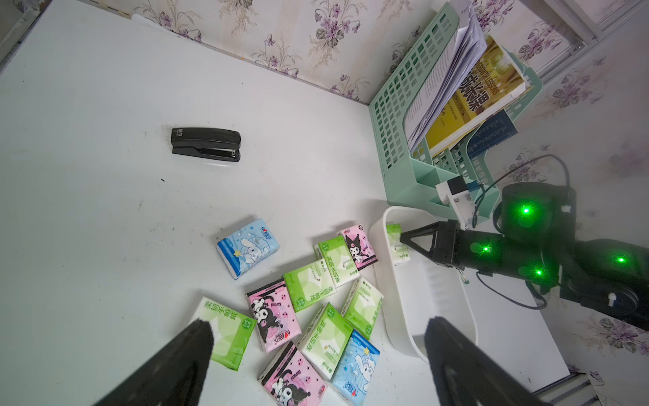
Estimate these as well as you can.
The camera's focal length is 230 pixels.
With the camera looking straight north, which compass direction, east or west, leads from the blue pack at (x=355, y=371) toward the black stapler?
west
If I tell you to grab whichever is farther right in the image, which do you take, the blue pack at (x=355, y=371) or the black stapler?
the blue pack
If this photo were flipped upside down, would the black stapler appear below the light green pack at (x=325, y=337)?
yes
